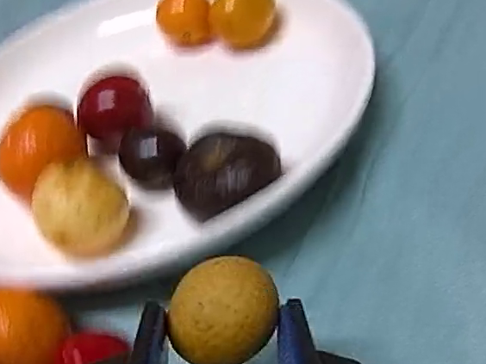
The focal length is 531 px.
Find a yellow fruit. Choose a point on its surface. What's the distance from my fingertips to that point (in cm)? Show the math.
Where the fingertips would meet: pixel (231, 329), depth ≈ 12.9 cm
Yellow fruit: pixel (224, 313), depth ≈ 11.2 cm
Forward = object depth - fingertip depth = 11.2 - 12.9 = -1.7 cm
Right of the fingertips ≈ -0.2 cm
Down from the fingertips ≈ -0.9 cm
Distance = √(forward² + right² + down²) = √((-1.7)² + (-0.2)² + (-0.9)²) = 1.9 cm
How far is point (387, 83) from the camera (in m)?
0.26
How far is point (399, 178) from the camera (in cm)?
21.0
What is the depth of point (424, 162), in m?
0.21
